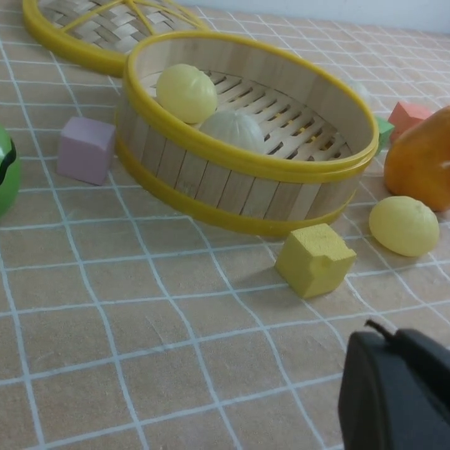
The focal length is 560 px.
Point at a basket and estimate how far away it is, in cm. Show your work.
Location: (275, 192)
Endpoints: (122, 95), (361, 175)
Size in the image = √((361 − 122)² + (175 − 95)²) = 252 px
Actual size ≈ 19.6 cm
Depth = focal length × actual size / size in the image = 560 × 19.6 / 252 = 43.6 cm
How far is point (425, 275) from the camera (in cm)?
45.8
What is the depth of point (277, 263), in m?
0.407
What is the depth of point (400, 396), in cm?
9.2
